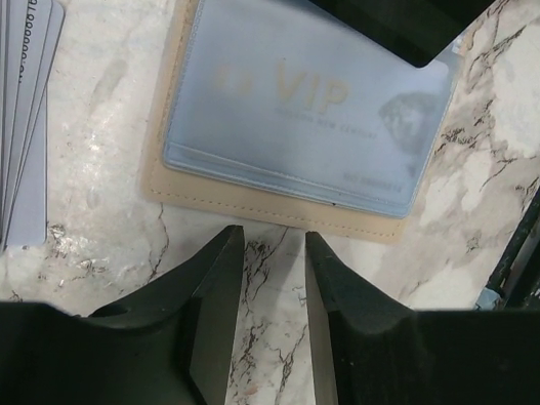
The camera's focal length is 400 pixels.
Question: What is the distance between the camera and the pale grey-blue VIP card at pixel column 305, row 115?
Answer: 13.8 cm.

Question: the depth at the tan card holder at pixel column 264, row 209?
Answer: 15.2 cm.

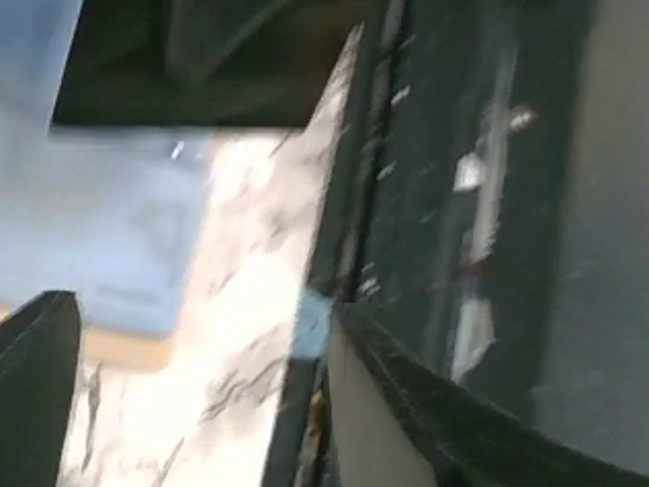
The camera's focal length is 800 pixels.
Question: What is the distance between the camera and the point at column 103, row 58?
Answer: 19.3 cm.

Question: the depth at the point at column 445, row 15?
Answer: 39.2 cm.

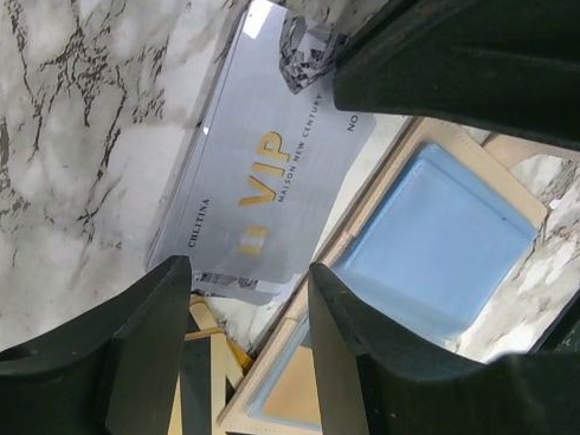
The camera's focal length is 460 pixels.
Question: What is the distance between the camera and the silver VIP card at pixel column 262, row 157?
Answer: 15.3 cm.

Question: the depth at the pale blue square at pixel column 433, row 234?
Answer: 19.8 cm.

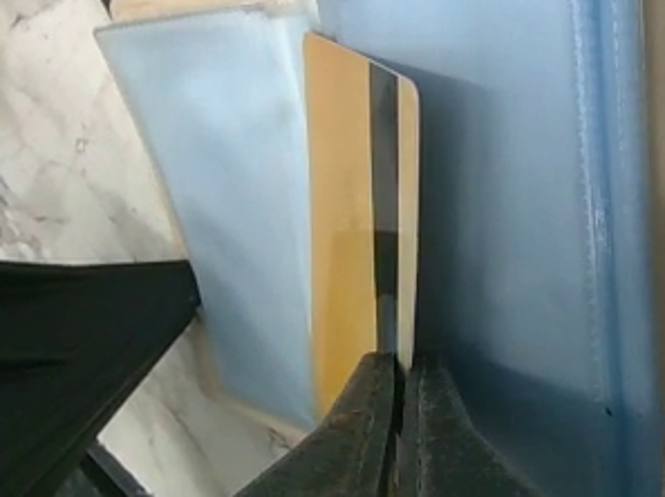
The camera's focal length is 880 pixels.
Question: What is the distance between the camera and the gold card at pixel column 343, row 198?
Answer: 15.6 cm.

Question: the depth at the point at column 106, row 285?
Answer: 21.9 cm.

